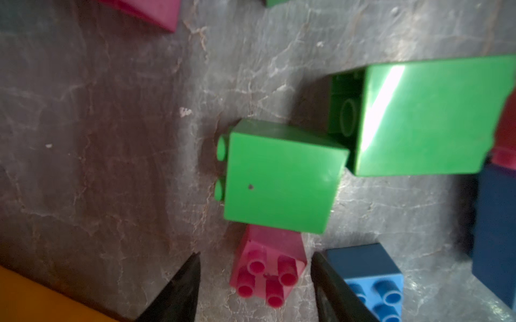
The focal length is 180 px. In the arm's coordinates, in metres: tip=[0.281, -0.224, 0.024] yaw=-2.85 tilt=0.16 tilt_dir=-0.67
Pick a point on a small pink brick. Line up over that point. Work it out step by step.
Small pink brick: pixel (268, 275)
Spot straight below the gripper: (254, 264)
Offset right in the picture ≈ 0.007 m
Offset up in the picture ≈ -0.003 m
Picture right, in the arm's axes = (cos(yaw), sin(yaw)) = (cos(-2.85), sin(-2.85)) = (-0.958, -0.287)
Picture up, in the arm's axes = (-sin(yaw), cos(yaw)) = (0.287, -0.958)
Move = offset right * picture right + offset up * picture up = 0.007 * (-0.958, -0.287) + (-0.003) * (0.287, -0.958) = (-0.008, 0.001) m
Goal = tip + move = (0.281, -0.224) + (-0.008, 0.001) = (0.273, -0.223) m
Length of the move = sqrt((-0.008)^2 + 0.001^2) = 0.008 m
Lined up already (within 0.02 m)? 0.008 < 0.02, so yes
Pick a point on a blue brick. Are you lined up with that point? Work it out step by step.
Blue brick: pixel (374, 281)
Spot straight below the gripper: (254, 264)
Offset right in the picture ≈ 0.059 m
Offset up in the picture ≈ -0.004 m
Picture right, in the arm's axes = (cos(yaw), sin(yaw)) = (cos(-2.85), sin(-2.85)) = (-0.958, -0.287)
Picture up, in the arm's axes = (-sin(yaw), cos(yaw)) = (0.287, -0.958)
Move = offset right * picture right + offset up * picture up = 0.059 * (-0.958, -0.287) + (-0.004) * (0.287, -0.958) = (-0.058, -0.013) m
Goal = tip + move = (0.281, -0.224) + (-0.058, -0.013) = (0.223, -0.237) m
Length of the move = sqrt((-0.058)^2 + (-0.013)^2) = 0.059 m
Lined up (within 0.02 m)? 0.059 >= 0.02, so no
